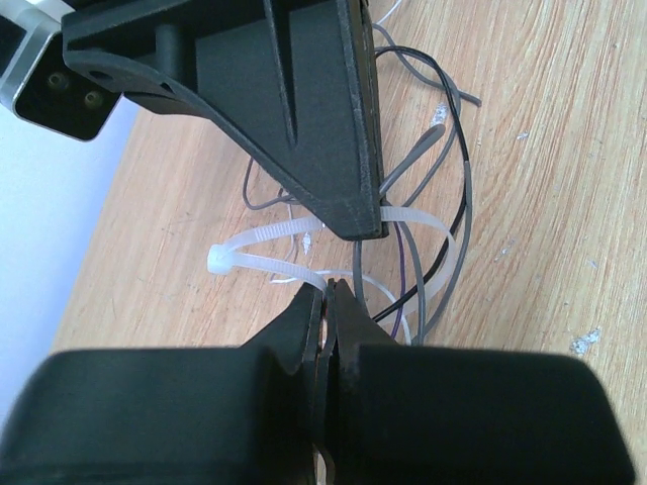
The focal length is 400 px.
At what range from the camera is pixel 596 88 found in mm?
176

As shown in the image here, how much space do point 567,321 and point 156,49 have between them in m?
0.187

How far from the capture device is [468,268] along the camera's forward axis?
0.629 ft

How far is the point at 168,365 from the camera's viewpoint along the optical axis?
34mm

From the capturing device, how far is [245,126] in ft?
0.414

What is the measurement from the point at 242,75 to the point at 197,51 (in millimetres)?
21

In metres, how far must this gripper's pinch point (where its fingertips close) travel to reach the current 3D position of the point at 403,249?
0.088

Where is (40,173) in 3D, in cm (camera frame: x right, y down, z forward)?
(-40.0, -10.0, 55.3)

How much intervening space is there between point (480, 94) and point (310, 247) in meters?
0.138

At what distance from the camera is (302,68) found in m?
0.121

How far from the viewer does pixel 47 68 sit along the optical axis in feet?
0.530

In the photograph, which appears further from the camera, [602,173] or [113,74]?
[602,173]

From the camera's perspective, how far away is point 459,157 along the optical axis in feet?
0.698

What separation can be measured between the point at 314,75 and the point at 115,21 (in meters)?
0.068

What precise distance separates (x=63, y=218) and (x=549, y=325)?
25.19 inches

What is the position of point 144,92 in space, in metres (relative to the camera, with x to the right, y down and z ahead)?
(-0.073, -0.061, 0.159)

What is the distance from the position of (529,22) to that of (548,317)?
0.510 feet

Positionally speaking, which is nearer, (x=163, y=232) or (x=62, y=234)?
(x=163, y=232)

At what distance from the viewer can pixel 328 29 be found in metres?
0.118

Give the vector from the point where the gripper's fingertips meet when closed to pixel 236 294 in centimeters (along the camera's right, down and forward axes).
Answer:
(-6.2, 2.2, 16.0)

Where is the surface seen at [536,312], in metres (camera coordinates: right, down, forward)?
(0.090, 0.029, 0.167)

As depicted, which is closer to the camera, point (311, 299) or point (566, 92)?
point (311, 299)

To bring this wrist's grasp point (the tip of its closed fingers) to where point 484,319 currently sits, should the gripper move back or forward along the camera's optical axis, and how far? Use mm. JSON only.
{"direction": "forward", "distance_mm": 30}

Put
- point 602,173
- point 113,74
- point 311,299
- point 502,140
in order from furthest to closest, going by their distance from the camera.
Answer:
1. point 502,140
2. point 602,173
3. point 113,74
4. point 311,299

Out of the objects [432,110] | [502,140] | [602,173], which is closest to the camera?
[602,173]

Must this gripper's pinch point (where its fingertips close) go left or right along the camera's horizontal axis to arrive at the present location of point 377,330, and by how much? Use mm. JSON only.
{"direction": "right", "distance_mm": 19}

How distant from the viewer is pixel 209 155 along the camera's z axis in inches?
16.00
